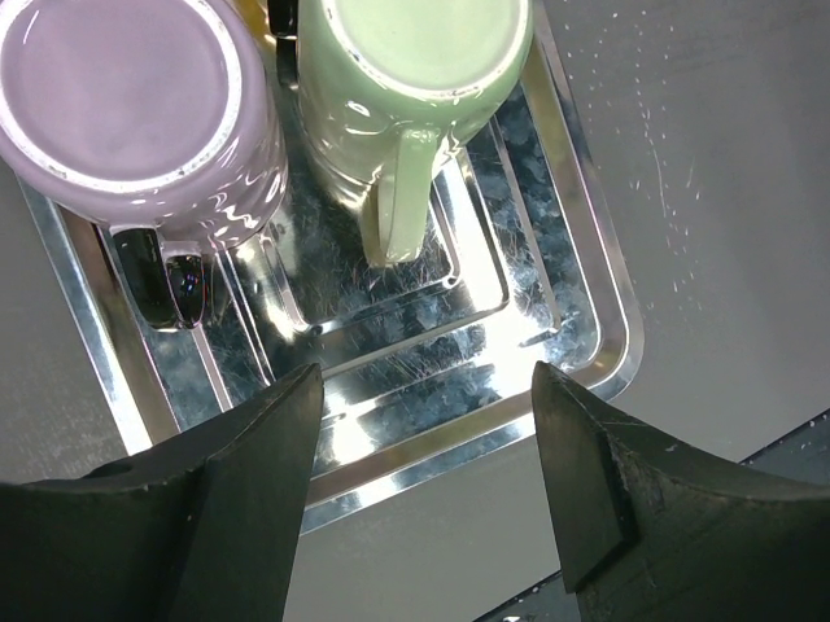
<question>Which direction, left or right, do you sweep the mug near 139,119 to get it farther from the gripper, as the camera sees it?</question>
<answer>Left</answer>
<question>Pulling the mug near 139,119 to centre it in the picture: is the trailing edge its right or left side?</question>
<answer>Left</answer>
